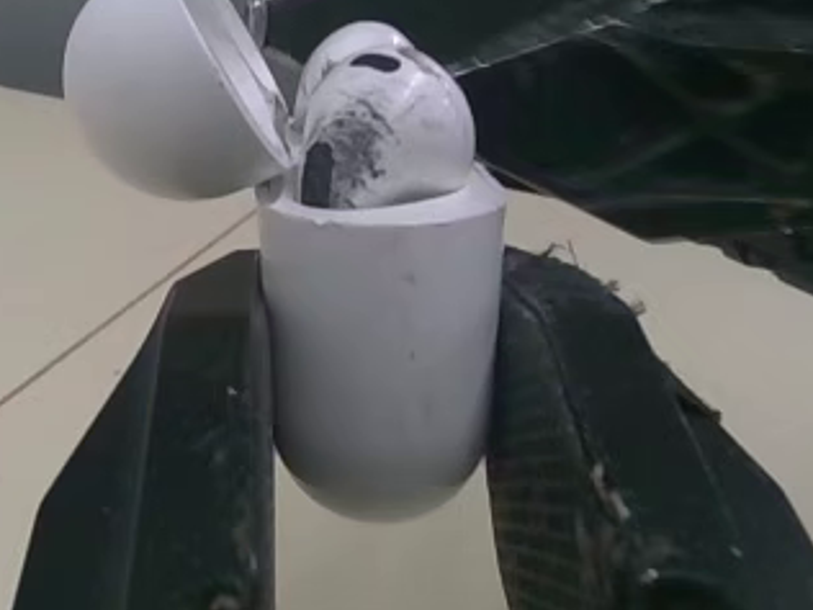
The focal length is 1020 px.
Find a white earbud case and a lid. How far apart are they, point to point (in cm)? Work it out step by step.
White earbud case: pixel (374, 356), depth ≈ 7.7 cm
Lid: pixel (158, 78), depth ≈ 7.7 cm
Offset across the image ≈ 2.7 cm
Depth offset = 7.7 − 7.7 = 0.0 cm
Distance = √(offset across the image² + depth offset²) = √(2.7² + 0.0²) = 2.7 cm
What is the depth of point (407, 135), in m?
0.076
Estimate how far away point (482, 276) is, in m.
0.078
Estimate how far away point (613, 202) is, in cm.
10.0
